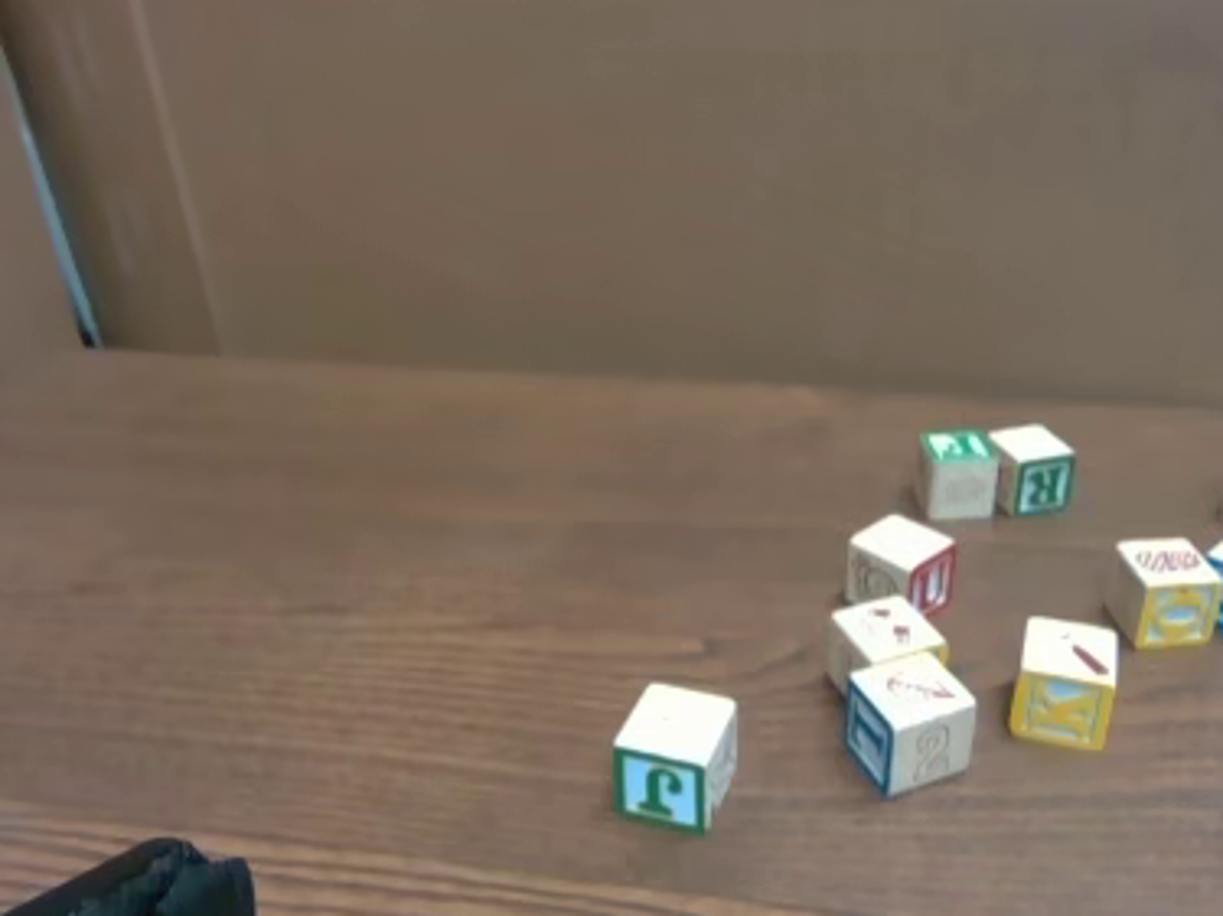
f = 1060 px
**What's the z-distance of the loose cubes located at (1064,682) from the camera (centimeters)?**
34.3 cm.

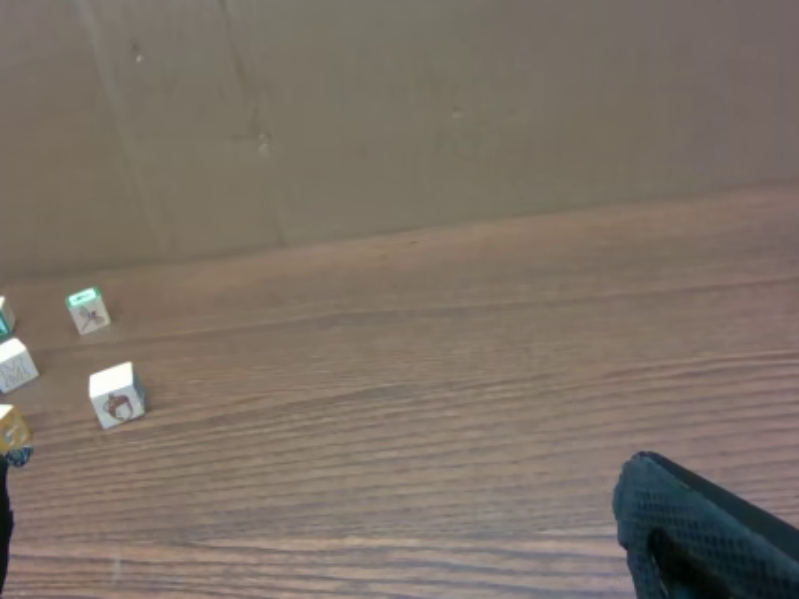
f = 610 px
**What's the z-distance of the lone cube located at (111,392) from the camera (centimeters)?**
41.7 cm.

